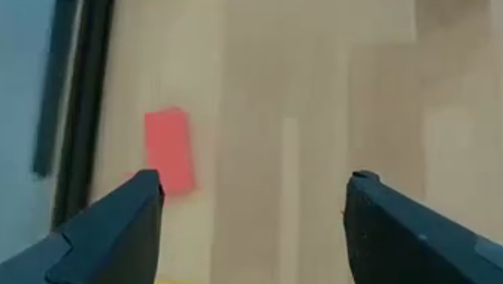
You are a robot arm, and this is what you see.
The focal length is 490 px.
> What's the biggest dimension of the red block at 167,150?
around 6.8 cm
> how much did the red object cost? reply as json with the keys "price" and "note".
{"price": null, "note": "can't tell the price from a photo"}
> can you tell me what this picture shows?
a blurry view past two dark gripper fingers at a wood-look surface with a red rectangular object on it, and a dark strip and a bluish area along the left side.
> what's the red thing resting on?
a light wood-look surface
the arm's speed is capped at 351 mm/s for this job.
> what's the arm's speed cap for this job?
351 mm/s
